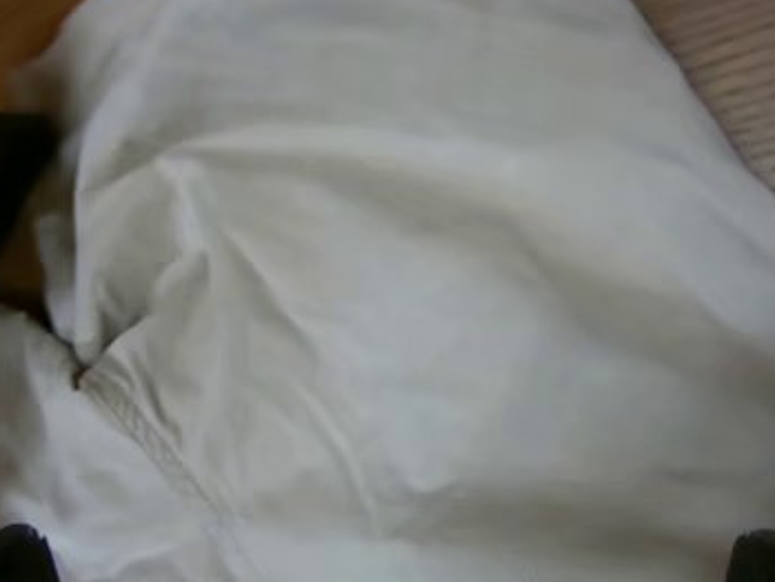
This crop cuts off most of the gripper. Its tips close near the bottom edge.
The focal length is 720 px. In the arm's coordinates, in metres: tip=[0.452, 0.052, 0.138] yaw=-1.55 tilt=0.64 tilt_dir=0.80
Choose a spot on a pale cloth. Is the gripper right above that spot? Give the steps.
Pale cloth: pixel (463, 363)
Where the gripper would land: (608, 423)
Error right in the picture: about -0.049 m
Error up in the picture: about 0.016 m
Picture right, in the arm's axes = (cos(yaw), sin(yaw)) = (cos(-1.55), sin(-1.55)) = (0.021, -1.000)
Picture up, in the arm's axes = (-sin(yaw), cos(yaw)) = (1.000, 0.021)
Move = error right * picture right + error up * picture up = -0.049 * (0.021, -1.000) + 0.016 * (1.000, 0.021) = (0.015, 0.049) m
New position = tip + move = (0.452, 0.052) + (0.015, 0.049) = (0.467, 0.101) m
Distance to move = sqrt(0.015^2 + 0.049^2) = 0.051 m
Lined up (within 0.02 m)? 0.051 >= 0.02, so no
